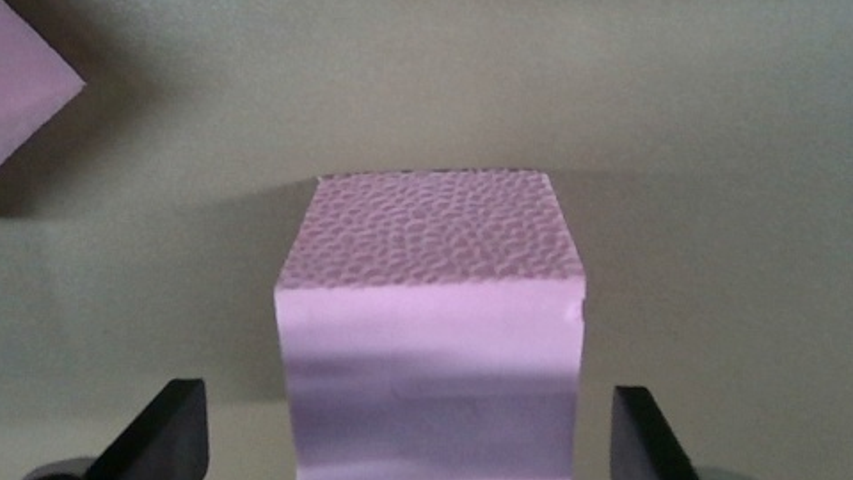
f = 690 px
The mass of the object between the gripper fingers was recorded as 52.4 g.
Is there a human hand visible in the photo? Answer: No, there is not.
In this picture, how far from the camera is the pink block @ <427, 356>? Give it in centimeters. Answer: 13.5
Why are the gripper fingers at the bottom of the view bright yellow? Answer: The gripper fingers are not bright yellow; they are dark, appearing black or dark grey.
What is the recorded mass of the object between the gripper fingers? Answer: The recorded mass of the object is 52.4 g.
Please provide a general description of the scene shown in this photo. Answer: A pink block with a bumpy, textured face stands on a plain greyish-beige surface, with two dark gripper fingers visible on either side near the bottom of the view. Part of another pink object enters the frame at the upper left. Soft shadows fall across the surface around the objects.
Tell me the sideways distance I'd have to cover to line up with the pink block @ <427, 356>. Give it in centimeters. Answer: right by 0.5
